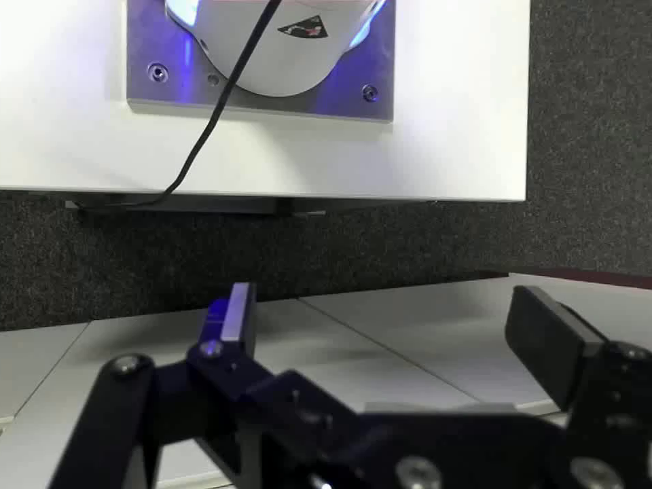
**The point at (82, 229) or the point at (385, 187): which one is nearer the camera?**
point at (385, 187)

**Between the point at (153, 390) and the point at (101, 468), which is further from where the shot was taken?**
point at (153, 390)

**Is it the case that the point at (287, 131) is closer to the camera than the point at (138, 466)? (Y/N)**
N

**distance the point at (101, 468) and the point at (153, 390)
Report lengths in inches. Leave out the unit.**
1.1

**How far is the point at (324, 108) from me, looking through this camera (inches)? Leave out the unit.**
19.9

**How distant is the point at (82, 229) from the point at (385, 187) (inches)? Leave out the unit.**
39.3

